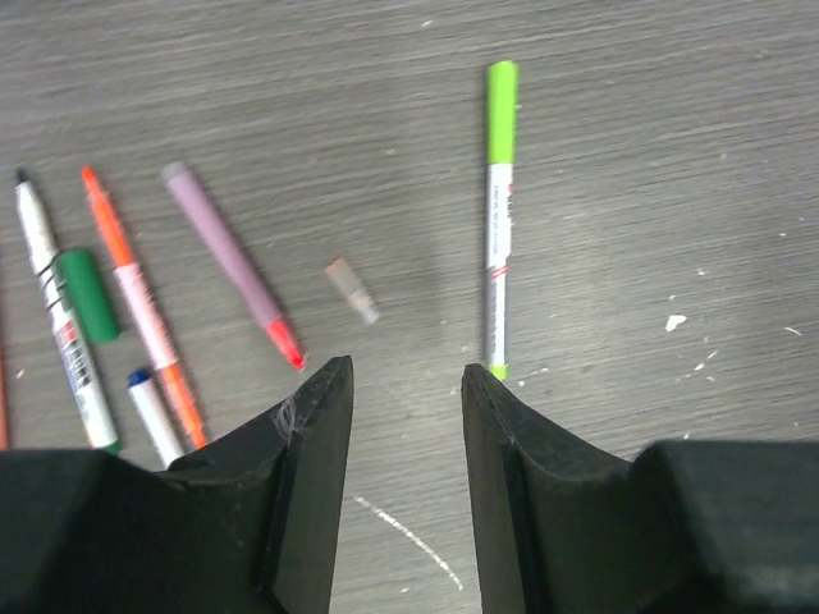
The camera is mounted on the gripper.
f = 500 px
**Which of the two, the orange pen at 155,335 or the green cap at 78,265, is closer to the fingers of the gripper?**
the orange pen

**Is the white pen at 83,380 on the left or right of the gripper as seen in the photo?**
left

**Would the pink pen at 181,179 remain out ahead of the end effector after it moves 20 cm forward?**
nope

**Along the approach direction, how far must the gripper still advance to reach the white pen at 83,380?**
3.6 cm

